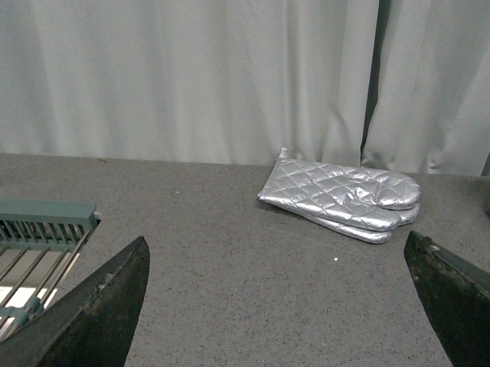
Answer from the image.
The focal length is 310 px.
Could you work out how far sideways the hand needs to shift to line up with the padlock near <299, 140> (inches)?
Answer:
The camera can't see the padlock from here.
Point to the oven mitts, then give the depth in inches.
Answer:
<344, 195>, 20.1 in
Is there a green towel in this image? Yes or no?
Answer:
no
